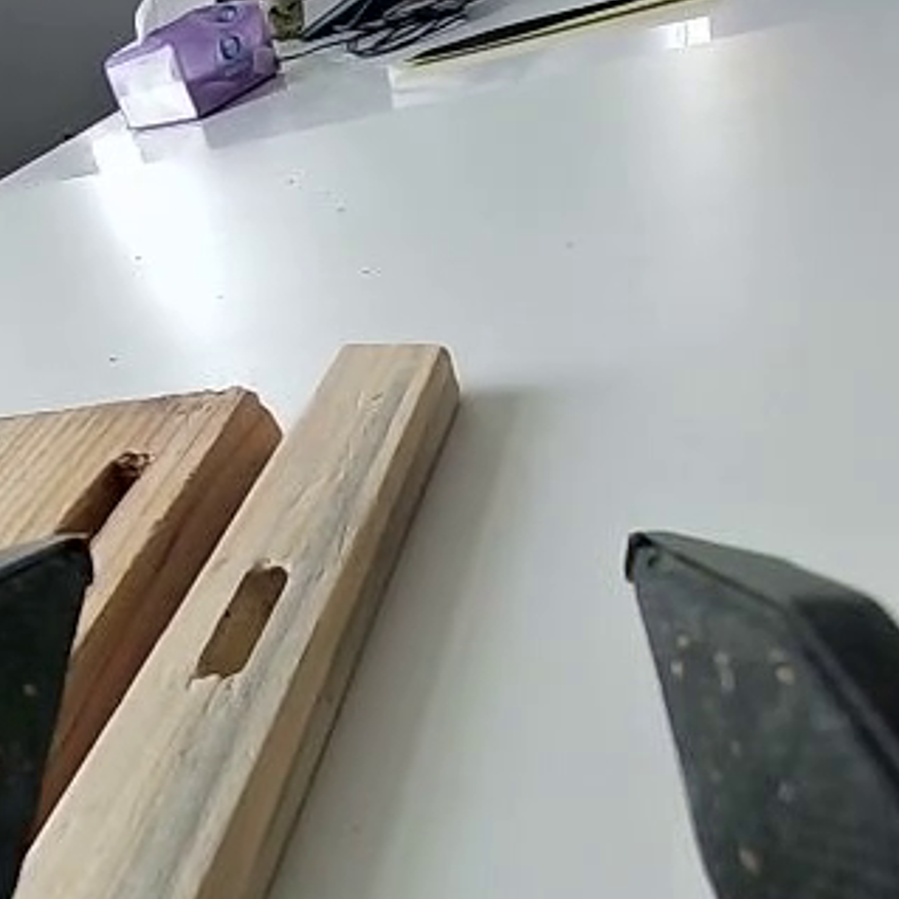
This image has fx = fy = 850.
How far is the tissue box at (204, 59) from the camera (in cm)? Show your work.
True size: about 14.4 cm
Edge pixels: (120, 102), (268, 28)
Apparent size = sqrt((268 - 120)^2 + (102 - 28)^2) = 165 px
Depth = focal length * true size / apparent size = 850 * 14.4 / 165 = 74.2 cm
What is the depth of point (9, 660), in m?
0.084
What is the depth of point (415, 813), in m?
0.151
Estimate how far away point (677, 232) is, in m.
0.292
